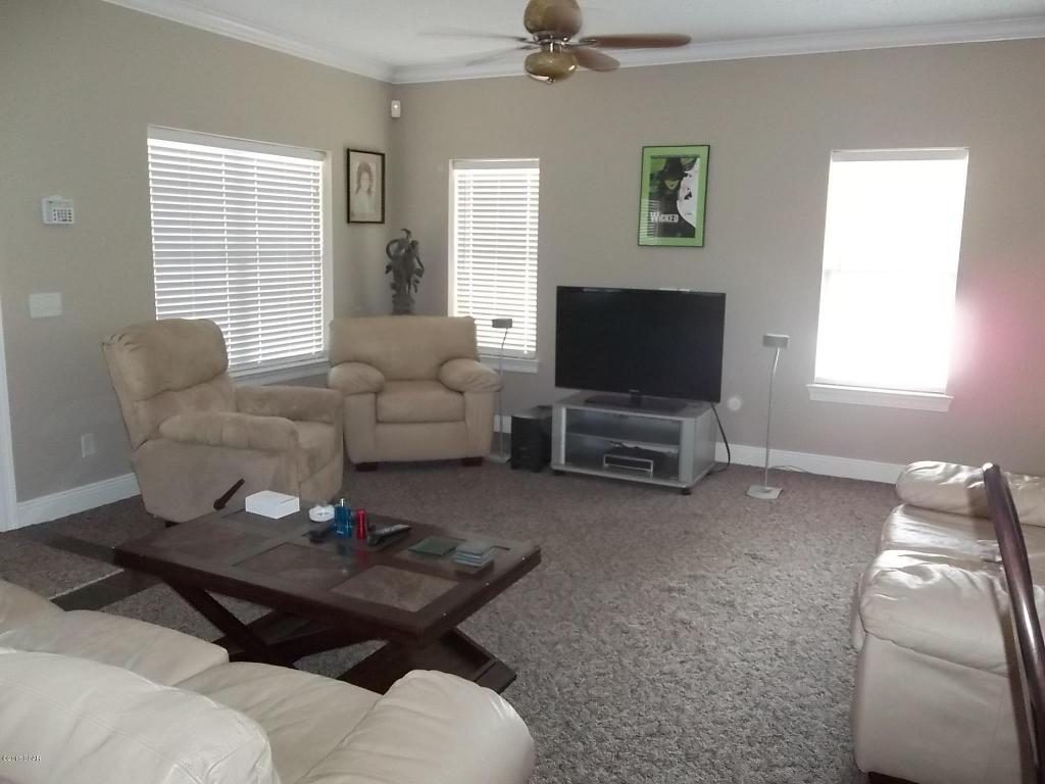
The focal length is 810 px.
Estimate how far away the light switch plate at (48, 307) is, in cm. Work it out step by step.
Opposite edges: (29, 305), (62, 305)
Real size: about 16.9 cm
Size in pixels = 62 - 29 = 33 px
Depth = focal length * real size / size in pixels = 810 * 16.9 / 33 = 414.8 cm
